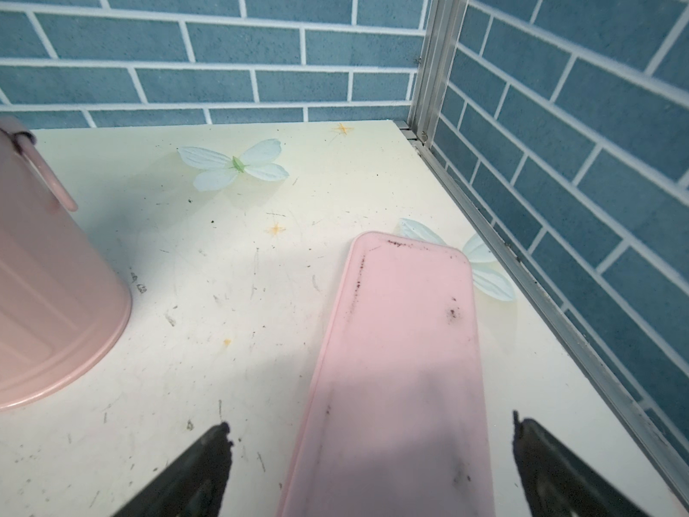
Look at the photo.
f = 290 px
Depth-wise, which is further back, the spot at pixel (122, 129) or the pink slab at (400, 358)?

The spot at pixel (122, 129)

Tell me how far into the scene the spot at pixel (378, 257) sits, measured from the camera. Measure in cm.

20.6 centimetres

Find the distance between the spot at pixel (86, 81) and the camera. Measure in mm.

338 millimetres

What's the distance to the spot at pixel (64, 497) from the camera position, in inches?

5.4 inches

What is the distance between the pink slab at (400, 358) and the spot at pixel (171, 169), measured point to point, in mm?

291 millimetres

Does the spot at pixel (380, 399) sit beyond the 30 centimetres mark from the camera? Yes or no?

No

